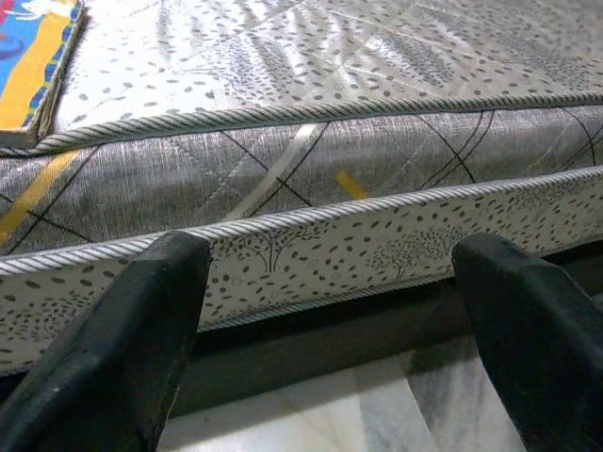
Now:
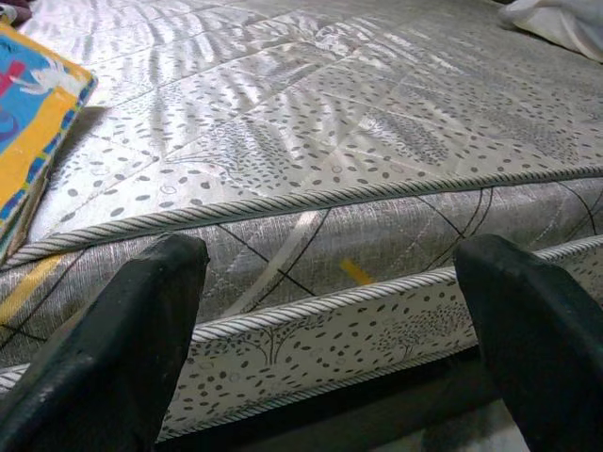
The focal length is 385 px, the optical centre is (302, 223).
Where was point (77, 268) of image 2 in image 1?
[91, 164]
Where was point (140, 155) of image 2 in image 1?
[147, 66]
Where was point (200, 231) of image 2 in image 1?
[204, 136]
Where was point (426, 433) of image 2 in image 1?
[415, 353]
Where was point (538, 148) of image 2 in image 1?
[548, 74]
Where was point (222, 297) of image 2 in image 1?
[224, 200]
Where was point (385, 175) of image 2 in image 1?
[386, 94]
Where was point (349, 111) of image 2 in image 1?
[356, 31]
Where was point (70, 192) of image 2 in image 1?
[81, 96]
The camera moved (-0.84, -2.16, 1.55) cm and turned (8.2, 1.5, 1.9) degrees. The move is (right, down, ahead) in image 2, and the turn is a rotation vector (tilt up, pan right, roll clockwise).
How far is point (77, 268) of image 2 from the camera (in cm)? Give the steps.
In image 1: (91, 164)
Lens distortion: small
With the camera's turn undone = (91, 164) rotated by (-8.2, -1.5, -1.9) degrees = (79, 226)
Parallax in y = 226 - 268 = -42 px
Pixels from centre = 226 - 223 = 3 px
Depth = (focal length * move down - pixels from centre * move ahead) / parallax = (385 * (-2.16) - 3 * 1.55) / (-42) = (-831.6 - 4.65) / (-42) = -836.25 / (-42) = 19.9 cm
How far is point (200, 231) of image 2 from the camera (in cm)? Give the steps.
In image 1: (204, 136)
Lens distortion: small
With the camera's turn undone = (204, 136) rotated by (-8.2, -1.5, -1.9) degrees = (193, 195)
Parallax in y = 195 - 231 = -36 px
Pixels from centre = 195 - 223 = -28 px
Depth = (focal length * move down - pixels from centre * move ahead) / parallax = (385 * (-2.16) - (-28) * 1.55) / (-36) = (-831.6 - (-43.4)) / (-36) = -788.2 / (-36) = 21.9 cm
